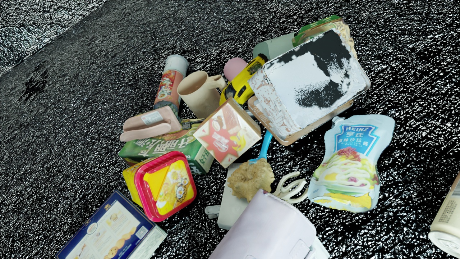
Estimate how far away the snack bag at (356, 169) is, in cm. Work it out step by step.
Edges: (360, 115), (339, 209)
Real span across the view ≈ 16.2 cm
Apparent span = √((360 − 339)² + (209 − 115)²) = 96 px
Focal length ≈ 330 px
Depth = focal length × real span ÷ apparent span = 330 × 16.2 ÷ 96 = 55.7 cm
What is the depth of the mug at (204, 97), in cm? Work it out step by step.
Edges: (187, 105), (222, 77)
Real span across the view ≈ 10.9 cm
Apparent span = √((222 − 187)² + (105 − 77)²) = 45 px
Depth = focal length × real span ÷ apparent span = 330 × 10.9 ÷ 45 = 79.9 cm
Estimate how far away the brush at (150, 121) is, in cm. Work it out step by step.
Edges: (119, 137), (180, 122)
Real span across the view ≈ 14.2 cm
Apparent span = √((180 − 119)² + (137 − 122)²) = 63 px
Depth = focal length × real span ÷ apparent span = 330 × 14.2 ÷ 63 = 74.4 cm
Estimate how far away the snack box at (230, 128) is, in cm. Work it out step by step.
Edges: (208, 151), (248, 114)
Real span across the view ≈ 10.8 cm
Apparent span = √((248 − 208)² + (151 − 114)²) = 54 px
Depth = focal length × real span ÷ apparent span = 330 × 10.8 ÷ 54 = 66.0 cm
